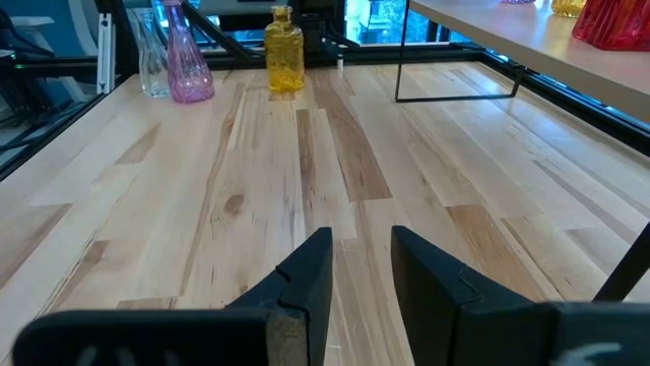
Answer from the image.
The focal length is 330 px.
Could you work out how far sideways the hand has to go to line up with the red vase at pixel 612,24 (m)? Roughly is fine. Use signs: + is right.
+0.17
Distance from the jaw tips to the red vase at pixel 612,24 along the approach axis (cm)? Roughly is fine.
14
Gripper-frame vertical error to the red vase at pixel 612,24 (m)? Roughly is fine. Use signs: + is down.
-0.08
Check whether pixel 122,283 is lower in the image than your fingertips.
yes
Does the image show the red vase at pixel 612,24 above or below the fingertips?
above
